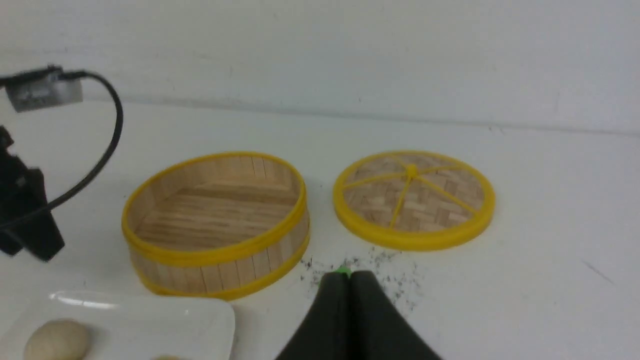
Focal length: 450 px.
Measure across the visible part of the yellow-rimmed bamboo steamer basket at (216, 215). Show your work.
Actual span ≈ 20.4 cm
Edges: (126, 239), (308, 215)
Span in pixels = sqrt((308 - 126)^2 + (239 - 215)^2) = 184 px
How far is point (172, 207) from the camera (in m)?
0.605
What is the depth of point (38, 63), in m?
1.043
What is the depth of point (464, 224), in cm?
55.8
